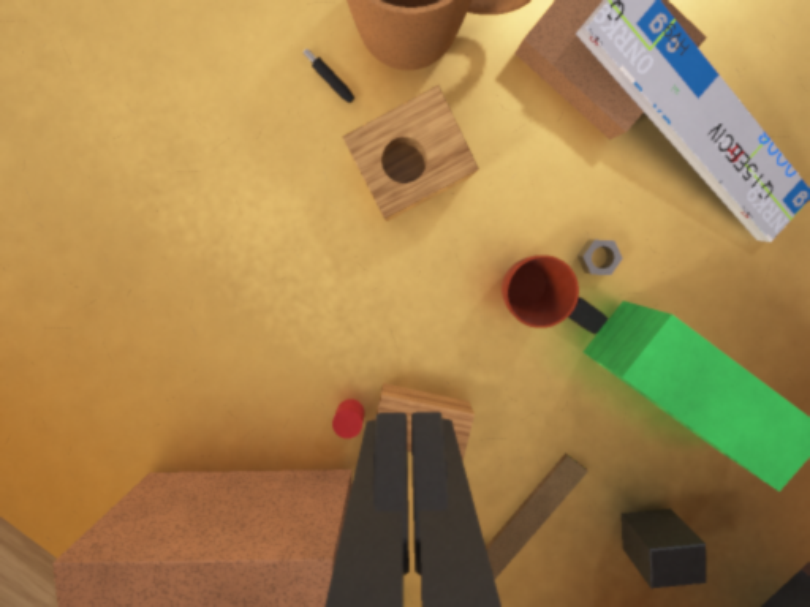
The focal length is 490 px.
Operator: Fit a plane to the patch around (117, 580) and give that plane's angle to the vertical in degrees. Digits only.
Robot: 90
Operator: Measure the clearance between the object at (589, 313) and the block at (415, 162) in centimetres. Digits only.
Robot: 11.4
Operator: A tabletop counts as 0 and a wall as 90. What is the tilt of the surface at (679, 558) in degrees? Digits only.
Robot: 0
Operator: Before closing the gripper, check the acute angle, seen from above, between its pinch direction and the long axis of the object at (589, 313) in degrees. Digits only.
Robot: 36
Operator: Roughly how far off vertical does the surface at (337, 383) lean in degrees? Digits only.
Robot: 90
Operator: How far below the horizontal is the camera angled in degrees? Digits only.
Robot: 82
